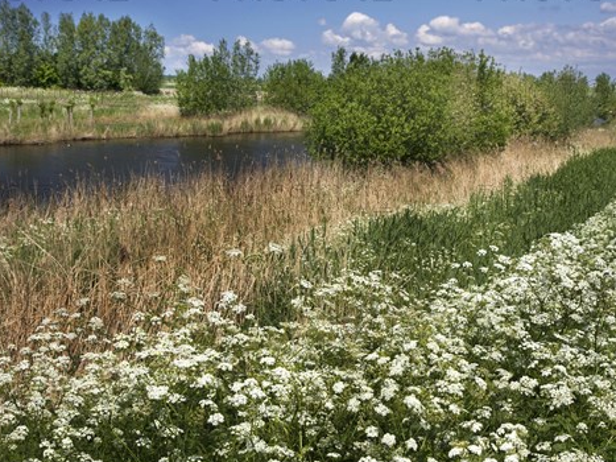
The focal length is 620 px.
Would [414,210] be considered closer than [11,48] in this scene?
Yes

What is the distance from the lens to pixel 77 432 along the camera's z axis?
11.5ft

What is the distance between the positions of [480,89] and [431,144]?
6.82 m

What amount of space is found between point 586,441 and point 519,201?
8756 mm

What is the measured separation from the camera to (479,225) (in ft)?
32.3

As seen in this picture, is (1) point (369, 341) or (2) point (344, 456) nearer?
(2) point (344, 456)

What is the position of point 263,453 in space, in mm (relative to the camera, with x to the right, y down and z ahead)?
(-237, 1183, 3290)

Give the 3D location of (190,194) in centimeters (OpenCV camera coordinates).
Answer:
(-217, -67, 1157)

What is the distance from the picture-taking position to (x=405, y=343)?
402 centimetres

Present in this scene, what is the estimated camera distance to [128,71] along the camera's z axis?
81340mm

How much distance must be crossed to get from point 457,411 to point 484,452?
0.25 m

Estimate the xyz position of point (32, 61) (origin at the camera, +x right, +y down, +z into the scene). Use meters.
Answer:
(-34.47, -21.24, 79.40)

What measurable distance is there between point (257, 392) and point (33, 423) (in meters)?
1.57

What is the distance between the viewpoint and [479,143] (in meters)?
20.6

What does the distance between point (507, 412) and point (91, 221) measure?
8587 millimetres

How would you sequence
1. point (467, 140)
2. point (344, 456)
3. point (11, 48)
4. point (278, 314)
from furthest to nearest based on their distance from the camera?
point (11, 48) → point (467, 140) → point (278, 314) → point (344, 456)

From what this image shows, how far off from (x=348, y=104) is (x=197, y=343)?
13.5m

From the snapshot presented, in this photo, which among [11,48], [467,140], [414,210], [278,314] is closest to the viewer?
[278,314]

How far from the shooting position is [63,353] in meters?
6.42

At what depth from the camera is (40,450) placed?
12.3 ft

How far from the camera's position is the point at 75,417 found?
4053mm

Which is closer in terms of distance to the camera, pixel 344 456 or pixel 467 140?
pixel 344 456

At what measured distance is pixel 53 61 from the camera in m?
80.2
